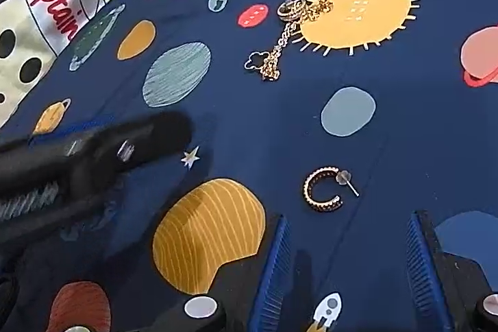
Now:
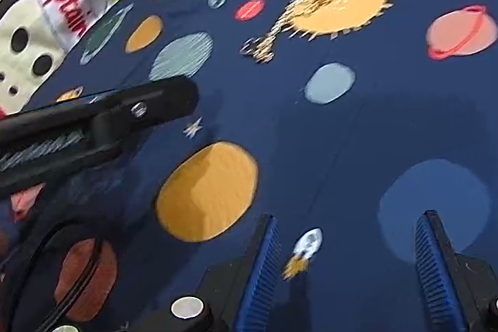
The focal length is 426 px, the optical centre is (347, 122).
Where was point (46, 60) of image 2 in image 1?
[34, 64]
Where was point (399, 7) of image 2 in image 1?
[423, 20]
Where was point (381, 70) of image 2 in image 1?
[407, 98]
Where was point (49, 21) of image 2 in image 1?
[37, 22]
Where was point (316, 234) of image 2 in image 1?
[336, 299]
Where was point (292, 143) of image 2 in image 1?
[306, 183]
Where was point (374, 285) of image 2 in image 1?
out of view
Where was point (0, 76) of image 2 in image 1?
out of view
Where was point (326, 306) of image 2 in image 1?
out of view
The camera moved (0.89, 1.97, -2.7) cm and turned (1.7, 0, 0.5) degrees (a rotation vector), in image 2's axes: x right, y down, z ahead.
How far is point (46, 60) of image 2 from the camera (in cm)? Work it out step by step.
Same point in image 1: (34, 64)
Lens distortion: too large to triangulate
Estimated depth ≈ 34.0 cm
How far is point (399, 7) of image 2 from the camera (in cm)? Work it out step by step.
Same point in image 1: (423, 20)
Lens distortion: small
With the camera's turn undone = (423, 20) rotated by (-1.7, 0, -0.5) degrees = (422, 33)
Parallax in y = 33 − 7 = 26 px
Pixels from centre = 33 − 122 = -89 px
Depth = (focal length × move down − pixels from centre × move ahead) ÷ parallax = (426 × 1.97 − (-89) × (-2.7)) ÷ 26 = (839.22 − 240.3) ÷ 26 = 598.92 ÷ 26 = 23.0 cm
